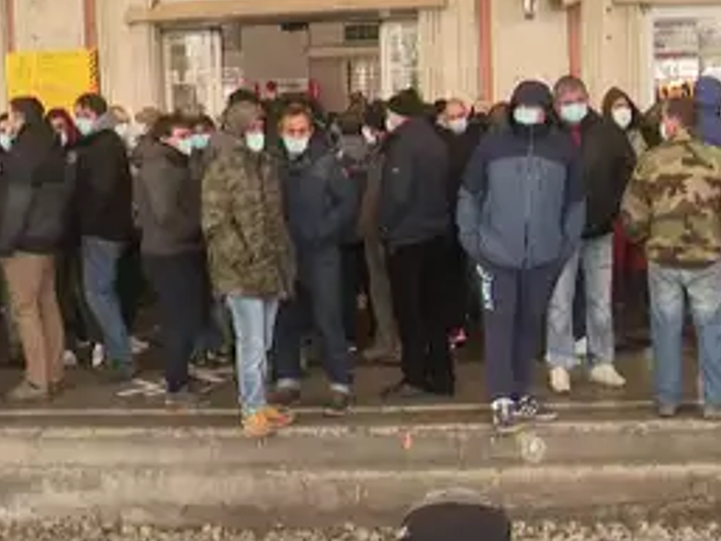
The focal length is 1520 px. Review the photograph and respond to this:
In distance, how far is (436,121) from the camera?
37.3 ft

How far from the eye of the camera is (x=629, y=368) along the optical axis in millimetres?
11371

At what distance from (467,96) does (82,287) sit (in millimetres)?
5376

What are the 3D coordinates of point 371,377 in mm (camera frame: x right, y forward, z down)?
(86, 11518, 806)

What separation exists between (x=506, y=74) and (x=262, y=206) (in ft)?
22.0

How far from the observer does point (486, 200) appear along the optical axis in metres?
9.73

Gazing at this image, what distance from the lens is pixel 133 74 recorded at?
16.4 metres

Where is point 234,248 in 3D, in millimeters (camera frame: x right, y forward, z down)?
(-810, 9791, -144)

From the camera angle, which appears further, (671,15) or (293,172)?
(671,15)

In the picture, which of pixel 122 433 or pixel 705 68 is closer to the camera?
pixel 122 433

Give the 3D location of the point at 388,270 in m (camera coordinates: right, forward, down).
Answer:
(0.20, 10.89, 0.00)

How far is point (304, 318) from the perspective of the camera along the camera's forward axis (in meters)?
11.4

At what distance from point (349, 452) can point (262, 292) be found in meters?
1.18

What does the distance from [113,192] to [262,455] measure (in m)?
2.74

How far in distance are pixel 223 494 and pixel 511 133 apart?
2902 mm

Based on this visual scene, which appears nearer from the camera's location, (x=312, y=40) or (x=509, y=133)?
(x=509, y=133)

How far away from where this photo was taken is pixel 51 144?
36.0 feet

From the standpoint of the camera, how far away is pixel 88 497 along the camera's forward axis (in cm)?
955

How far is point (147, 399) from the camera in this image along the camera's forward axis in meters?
10.9

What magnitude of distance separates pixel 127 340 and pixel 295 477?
280 centimetres

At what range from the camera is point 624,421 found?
9.50 meters
